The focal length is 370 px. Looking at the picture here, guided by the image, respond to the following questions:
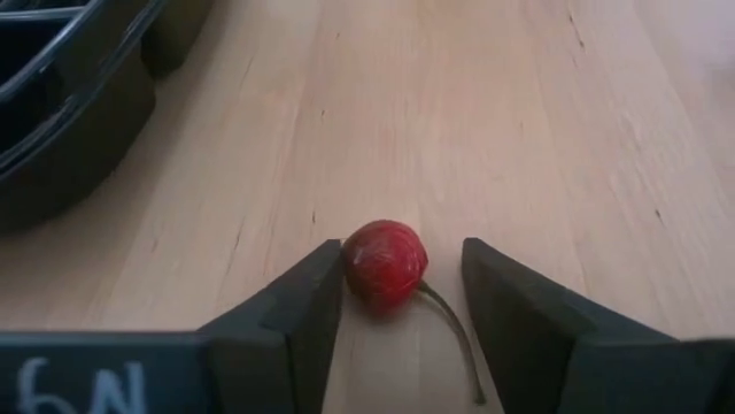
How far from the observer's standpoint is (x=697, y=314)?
0.281ft

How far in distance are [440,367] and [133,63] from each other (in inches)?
5.01

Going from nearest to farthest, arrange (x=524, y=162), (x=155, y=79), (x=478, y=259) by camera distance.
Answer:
(x=478, y=259)
(x=524, y=162)
(x=155, y=79)

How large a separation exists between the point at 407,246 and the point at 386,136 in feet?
0.135

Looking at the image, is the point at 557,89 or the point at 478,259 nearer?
the point at 478,259

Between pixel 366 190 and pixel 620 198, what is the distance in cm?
6.8

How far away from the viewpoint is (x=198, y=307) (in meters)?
0.093

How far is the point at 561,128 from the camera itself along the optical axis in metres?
0.108

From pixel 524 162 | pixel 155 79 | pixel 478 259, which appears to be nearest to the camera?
pixel 478 259

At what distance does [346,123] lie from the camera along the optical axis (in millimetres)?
118

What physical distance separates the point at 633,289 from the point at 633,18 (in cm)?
10.1

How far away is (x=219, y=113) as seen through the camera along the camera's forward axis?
0.125 metres

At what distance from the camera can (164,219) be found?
106 millimetres

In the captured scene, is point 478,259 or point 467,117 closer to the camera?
point 478,259

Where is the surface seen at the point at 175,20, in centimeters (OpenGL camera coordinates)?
(-6.7, 6.5, -12.7)

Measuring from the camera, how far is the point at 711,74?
112mm

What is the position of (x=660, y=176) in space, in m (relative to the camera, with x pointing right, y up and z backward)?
(0.079, 0.009, -0.100)

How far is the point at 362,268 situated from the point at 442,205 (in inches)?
1.18

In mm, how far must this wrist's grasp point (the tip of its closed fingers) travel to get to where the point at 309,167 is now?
41

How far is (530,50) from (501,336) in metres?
0.097

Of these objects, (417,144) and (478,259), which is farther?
(417,144)

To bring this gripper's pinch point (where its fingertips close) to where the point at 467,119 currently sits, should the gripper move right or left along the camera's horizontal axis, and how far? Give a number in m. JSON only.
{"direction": "right", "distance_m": 0.020}

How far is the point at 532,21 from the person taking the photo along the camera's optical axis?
0.130 metres

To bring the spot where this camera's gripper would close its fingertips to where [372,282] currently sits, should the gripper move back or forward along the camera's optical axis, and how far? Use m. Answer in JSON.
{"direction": "back", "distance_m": 0.024}

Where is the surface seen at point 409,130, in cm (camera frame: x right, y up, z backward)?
(1.3, 2.4, -11.4)

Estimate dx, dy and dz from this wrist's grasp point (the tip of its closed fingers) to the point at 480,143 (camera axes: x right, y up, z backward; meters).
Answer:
(0.023, 0.038, 0.000)

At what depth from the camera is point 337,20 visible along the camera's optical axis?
143 mm
